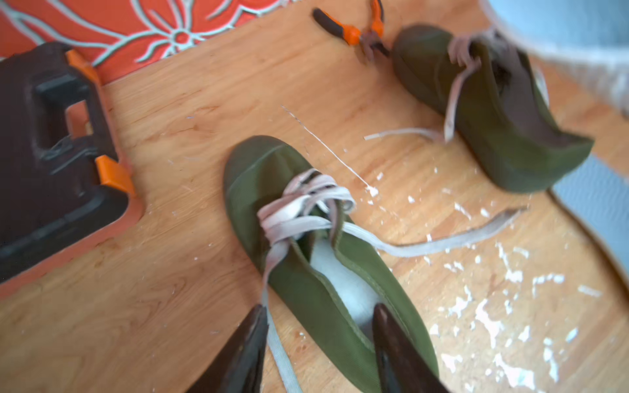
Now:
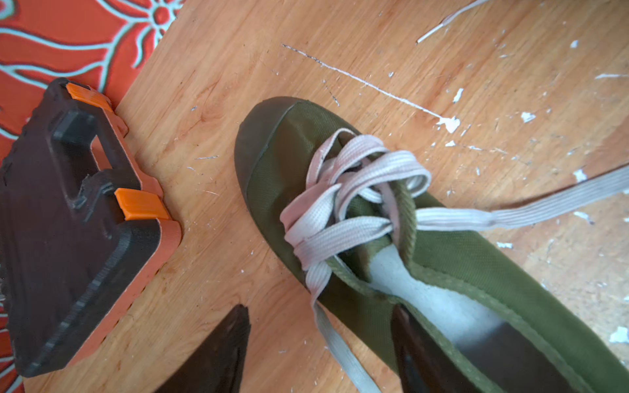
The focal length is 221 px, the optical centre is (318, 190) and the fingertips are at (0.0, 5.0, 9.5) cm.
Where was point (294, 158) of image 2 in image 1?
[276, 177]
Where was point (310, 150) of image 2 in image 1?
[290, 176]
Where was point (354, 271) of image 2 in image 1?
[303, 251]
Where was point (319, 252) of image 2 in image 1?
[287, 231]
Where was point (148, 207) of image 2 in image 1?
[122, 180]
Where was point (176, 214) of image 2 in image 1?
[141, 195]
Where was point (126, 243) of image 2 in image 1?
[97, 203]
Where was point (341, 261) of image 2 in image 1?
[296, 243]
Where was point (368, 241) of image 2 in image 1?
[317, 229]
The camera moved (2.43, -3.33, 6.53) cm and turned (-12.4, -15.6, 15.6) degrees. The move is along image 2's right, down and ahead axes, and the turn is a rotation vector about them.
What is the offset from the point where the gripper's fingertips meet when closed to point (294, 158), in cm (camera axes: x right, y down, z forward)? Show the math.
In image 1: (276, 177)
Lens distortion: small
Corrected for the turn = (276, 177) rotated by (12.4, 15.6, -15.6) degrees = (327, 132)
Parallax in x = 327 - 294 = 33 px
Pixels from centre = 327 - 318 = 9 px
Depth = (focal length * move right - pixels from centre * move ahead) / parallax = (221 * 2.43 - 9 * 6.53) / 33 = (537.03 - 58.77) / 33 = 478.26 / 33 = 14.5 cm
Right of the camera = (x - centre x) * depth / focal length = (294 - 318) * 14.5 / 221 = -1.6 cm
Down from the camera = (y - centre y) * depth / focal length = (158 - 190) * 14.5 / 221 = -2.1 cm
Offset = (right, down, depth) - fingertips = (-1.6, -2.1, 14.5) - (0.0, 5.0, 9.5) = (-1.6, -7.1, 5.0) cm
Would closing now pinch that exact spot? no
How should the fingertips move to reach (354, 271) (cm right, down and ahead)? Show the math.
In image 1: (303, 251)
Lens distortion: small
Corrected for the turn = (303, 251) rotated by (12.4, 15.6, -15.6) degrees = (373, 196)
Parallax in y = 196 - 271 = -75 px
Pixels from centre = 196 - 190 = 6 px
Depth = (focal length * move down - pixels from centre * move ahead) / parallax = (221 * (-3.33) - 6 * 6.53) / (-75) = (-735.93 - 39.18) / (-75) = -775.11 / (-75) = 10.3 cm
Right of the camera ~ 1.7 cm
Down from the camera ~ 3.5 cm
Offset = (right, down, depth) - fingertips = (1.7, 3.5, 10.3) - (0.0, 5.0, 9.5) = (1.7, -1.5, 0.8) cm
Would closing now pinch that exact spot? maybe
